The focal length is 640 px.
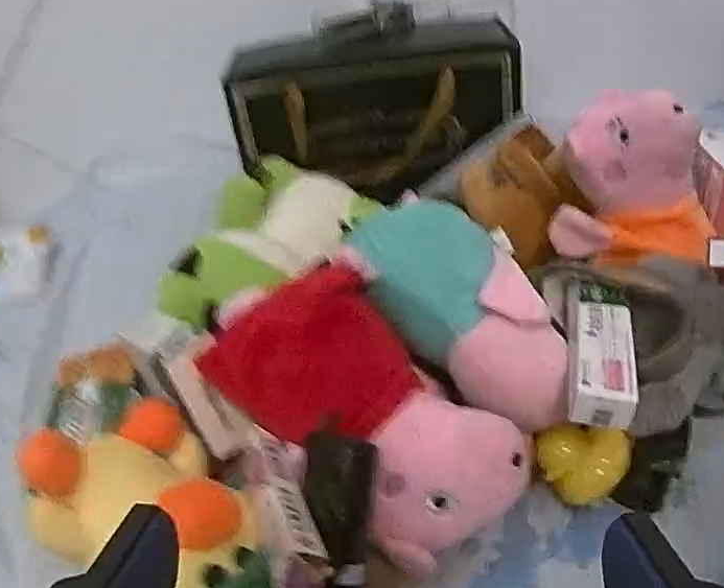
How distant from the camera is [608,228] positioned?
1.416 ft

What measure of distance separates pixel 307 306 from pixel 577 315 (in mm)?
158

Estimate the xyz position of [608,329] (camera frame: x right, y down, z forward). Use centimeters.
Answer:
(14.0, 1.9, 34.6)

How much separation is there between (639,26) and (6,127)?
2.862ft

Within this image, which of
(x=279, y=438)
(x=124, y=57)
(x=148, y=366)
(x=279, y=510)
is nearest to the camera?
(x=279, y=510)

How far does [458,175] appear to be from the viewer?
0.55m

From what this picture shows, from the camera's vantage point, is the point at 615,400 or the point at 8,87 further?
the point at 8,87

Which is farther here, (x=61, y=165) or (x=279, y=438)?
(x=61, y=165)

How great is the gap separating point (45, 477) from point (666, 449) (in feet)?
1.20

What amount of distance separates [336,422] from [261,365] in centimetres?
4.9

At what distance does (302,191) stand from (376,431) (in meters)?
0.28

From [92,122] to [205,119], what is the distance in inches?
6.22

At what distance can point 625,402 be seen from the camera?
29.7 cm

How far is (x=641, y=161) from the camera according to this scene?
395 millimetres

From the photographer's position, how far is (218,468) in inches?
14.38

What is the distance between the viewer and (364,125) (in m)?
0.59

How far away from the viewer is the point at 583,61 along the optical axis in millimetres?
783

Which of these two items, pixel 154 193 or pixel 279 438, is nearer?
pixel 279 438

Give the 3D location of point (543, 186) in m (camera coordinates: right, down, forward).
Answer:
(0.142, -0.086, 0.488)

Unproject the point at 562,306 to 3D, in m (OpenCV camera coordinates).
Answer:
(0.125, 0.007, 0.388)

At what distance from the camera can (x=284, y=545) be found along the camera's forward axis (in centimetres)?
26.7

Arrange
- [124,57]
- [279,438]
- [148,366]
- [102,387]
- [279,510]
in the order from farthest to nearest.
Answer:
[124,57]
[102,387]
[148,366]
[279,438]
[279,510]

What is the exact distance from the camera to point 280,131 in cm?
59.2
